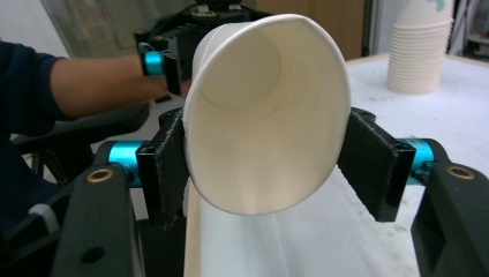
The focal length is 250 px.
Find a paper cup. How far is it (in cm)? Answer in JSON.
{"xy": [266, 107], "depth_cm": 15.5}
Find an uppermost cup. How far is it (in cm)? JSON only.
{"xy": [421, 13], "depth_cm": 33.5}
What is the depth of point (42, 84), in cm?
33.6
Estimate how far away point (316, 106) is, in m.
0.114
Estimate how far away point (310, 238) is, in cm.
20.5
